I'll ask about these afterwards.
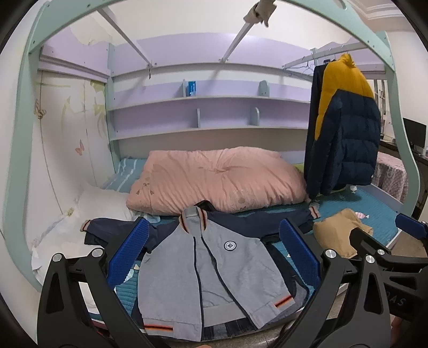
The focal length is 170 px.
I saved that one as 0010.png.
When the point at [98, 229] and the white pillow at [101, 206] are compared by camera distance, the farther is the white pillow at [101, 206].
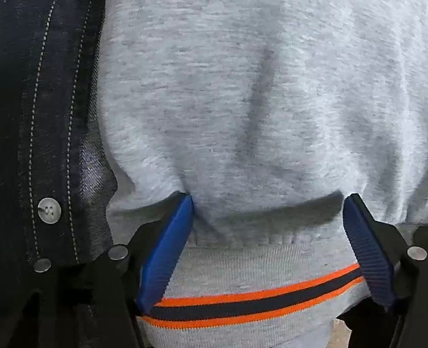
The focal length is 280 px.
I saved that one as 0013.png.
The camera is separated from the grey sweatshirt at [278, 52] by 9.6 cm.
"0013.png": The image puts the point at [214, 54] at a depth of 9.6 cm.
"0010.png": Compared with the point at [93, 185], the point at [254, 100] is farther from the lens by 33.5 cm.
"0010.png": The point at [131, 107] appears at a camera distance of 111.1 cm.
